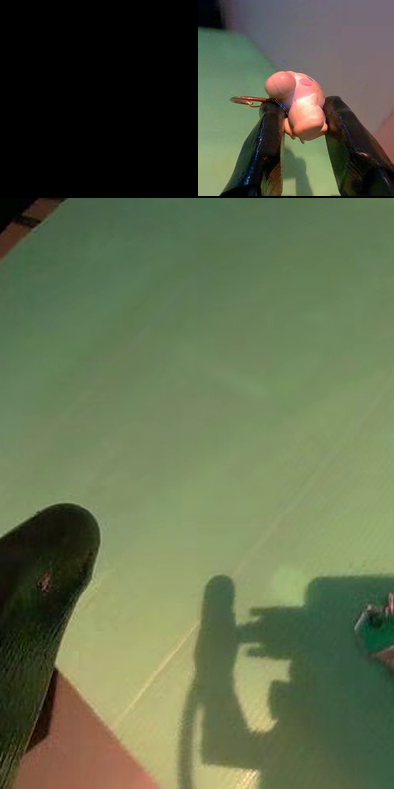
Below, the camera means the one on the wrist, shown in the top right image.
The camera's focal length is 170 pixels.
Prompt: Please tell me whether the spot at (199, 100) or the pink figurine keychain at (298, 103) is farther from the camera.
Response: That would be the spot at (199, 100).

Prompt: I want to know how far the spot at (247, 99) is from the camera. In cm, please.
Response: 9.9 cm from the camera.

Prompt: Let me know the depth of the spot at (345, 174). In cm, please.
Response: I'd estimate 6.6 cm.

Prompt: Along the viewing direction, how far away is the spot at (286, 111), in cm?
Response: 9.1 cm or so.

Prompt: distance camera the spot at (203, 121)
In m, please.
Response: 0.199 m or so.

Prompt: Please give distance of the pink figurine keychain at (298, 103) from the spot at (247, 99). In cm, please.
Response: I get 3.3 cm.

